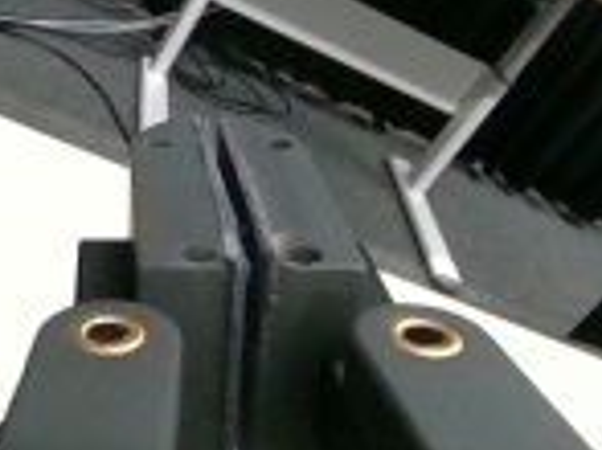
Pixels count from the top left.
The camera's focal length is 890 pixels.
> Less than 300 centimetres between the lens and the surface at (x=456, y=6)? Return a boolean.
true
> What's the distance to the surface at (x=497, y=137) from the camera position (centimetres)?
around 272.9 centimetres
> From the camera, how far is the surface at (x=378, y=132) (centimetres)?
around 267.0 centimetres
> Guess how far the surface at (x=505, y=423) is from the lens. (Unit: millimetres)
around 66 millimetres
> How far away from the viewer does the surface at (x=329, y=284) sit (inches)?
around 3.2 inches
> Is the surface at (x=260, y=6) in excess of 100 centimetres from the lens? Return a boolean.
true
